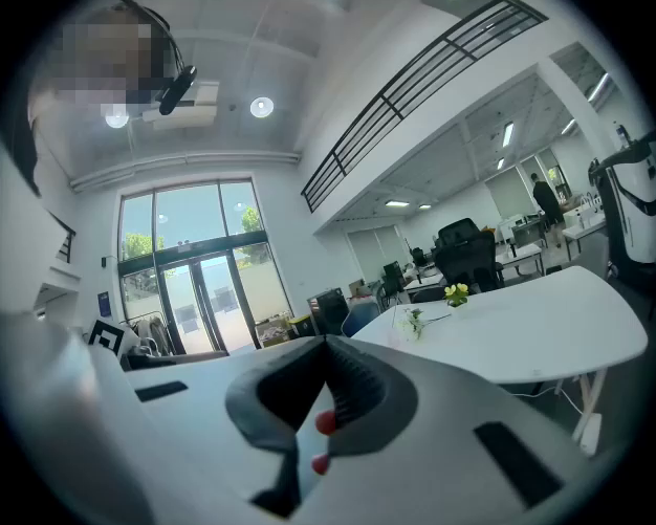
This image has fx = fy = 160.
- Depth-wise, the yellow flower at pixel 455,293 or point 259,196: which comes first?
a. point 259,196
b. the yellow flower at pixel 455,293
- b
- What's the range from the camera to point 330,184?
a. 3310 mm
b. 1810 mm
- a
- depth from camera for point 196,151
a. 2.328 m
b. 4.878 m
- a
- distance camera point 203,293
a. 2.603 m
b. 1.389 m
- a
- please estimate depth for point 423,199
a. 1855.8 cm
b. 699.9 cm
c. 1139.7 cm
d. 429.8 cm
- d
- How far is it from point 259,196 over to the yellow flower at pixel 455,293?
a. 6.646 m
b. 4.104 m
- b
